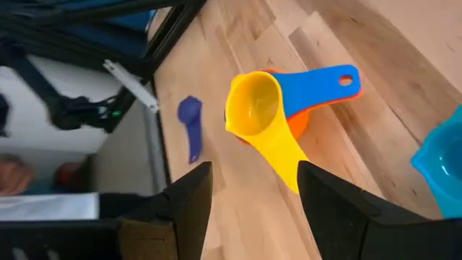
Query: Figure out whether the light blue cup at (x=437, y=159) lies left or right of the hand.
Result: right
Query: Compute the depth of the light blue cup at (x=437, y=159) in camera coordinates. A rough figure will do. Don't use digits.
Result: seventeen centimetres
